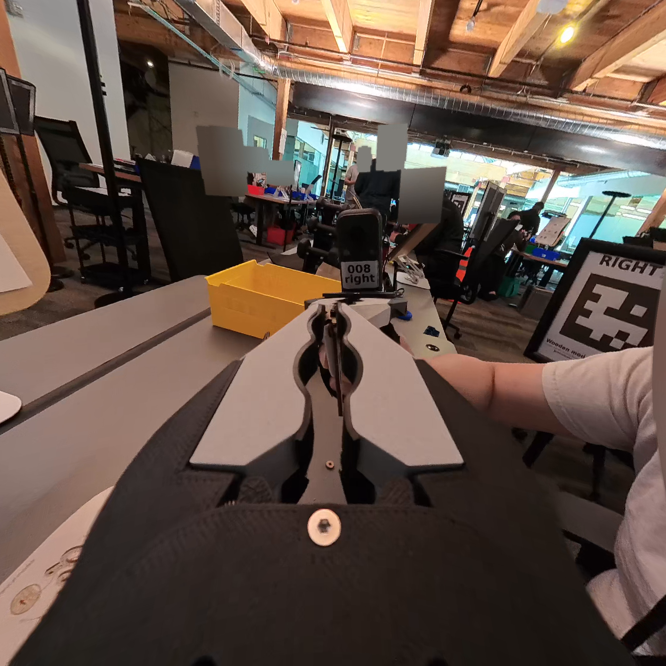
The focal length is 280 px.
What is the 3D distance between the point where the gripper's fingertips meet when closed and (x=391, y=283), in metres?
1.276

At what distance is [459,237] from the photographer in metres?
2.048

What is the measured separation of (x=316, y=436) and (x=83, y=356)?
0.375m

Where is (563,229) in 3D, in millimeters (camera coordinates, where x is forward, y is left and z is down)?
(4306, -3552, -1596)

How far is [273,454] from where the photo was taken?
0.067m

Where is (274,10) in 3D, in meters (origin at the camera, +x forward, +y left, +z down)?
(4.514, 0.939, -5.208)

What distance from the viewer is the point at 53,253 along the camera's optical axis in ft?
7.697

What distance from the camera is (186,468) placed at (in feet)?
0.210

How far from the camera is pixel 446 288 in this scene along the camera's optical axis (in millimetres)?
2173

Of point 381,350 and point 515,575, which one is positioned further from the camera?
point 381,350

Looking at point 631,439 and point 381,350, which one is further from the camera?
point 631,439

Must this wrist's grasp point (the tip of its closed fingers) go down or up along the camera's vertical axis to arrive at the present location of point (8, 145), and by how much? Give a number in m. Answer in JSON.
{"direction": "up", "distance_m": 1.260}

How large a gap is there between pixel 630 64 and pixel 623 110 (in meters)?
0.613

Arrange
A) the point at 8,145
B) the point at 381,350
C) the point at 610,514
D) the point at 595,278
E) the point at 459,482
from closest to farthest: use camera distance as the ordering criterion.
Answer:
the point at 459,482 < the point at 381,350 < the point at 610,514 < the point at 595,278 < the point at 8,145

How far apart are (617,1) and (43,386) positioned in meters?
5.829

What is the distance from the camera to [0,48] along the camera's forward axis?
1.786m

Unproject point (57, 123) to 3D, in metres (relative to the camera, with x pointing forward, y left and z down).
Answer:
(2.161, 2.132, -1.619)

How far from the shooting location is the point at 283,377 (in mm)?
89

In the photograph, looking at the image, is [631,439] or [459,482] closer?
[459,482]

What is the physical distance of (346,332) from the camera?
0.120 metres

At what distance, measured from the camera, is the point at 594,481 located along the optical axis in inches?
54.78

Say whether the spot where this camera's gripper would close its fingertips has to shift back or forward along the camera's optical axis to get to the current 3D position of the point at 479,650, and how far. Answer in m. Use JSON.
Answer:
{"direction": "back", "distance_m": 0.115}

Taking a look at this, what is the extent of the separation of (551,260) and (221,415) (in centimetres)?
511.9

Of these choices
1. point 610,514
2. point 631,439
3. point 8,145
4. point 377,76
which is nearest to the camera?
point 631,439

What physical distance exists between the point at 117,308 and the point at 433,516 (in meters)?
0.698

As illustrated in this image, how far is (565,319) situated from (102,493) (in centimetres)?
89.4

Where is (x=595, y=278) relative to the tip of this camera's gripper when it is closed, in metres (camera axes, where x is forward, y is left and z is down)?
(0.464, -0.579, -0.107)
